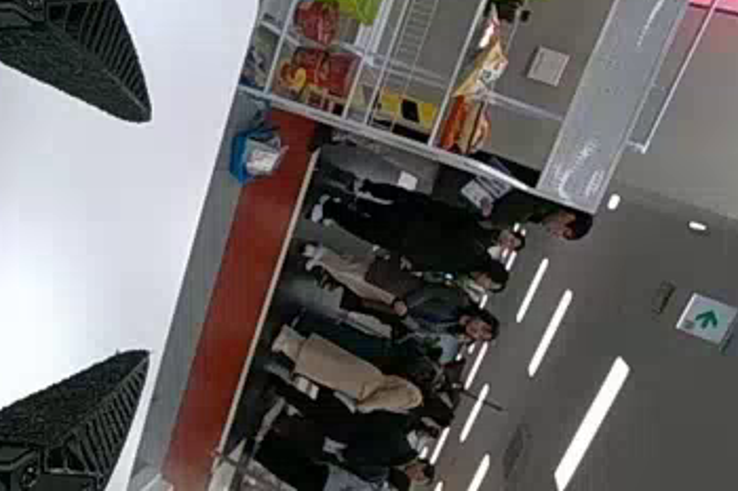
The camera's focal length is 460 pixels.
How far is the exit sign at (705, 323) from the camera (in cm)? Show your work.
Actual span ≈ 24.0 cm
Endpoints: (700, 338), (715, 299)
Span in the image = √((715 - 700)² + (338 - 299)²) = 42 px
Depth = focal length × actual span / span in the image = 460 × 24.0 / 42 = 262.9 cm
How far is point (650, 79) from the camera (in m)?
1.38
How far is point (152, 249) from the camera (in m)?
0.50
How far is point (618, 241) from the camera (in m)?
4.99
